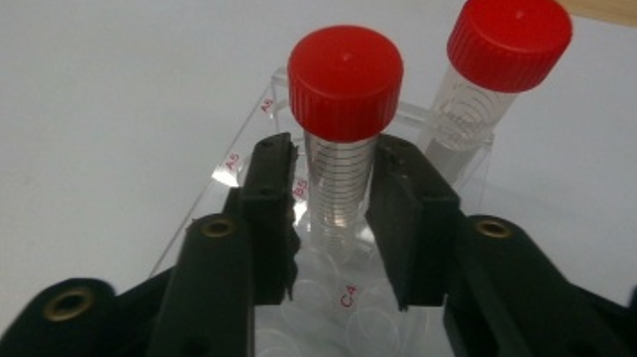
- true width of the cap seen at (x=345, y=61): 1.7 centimetres
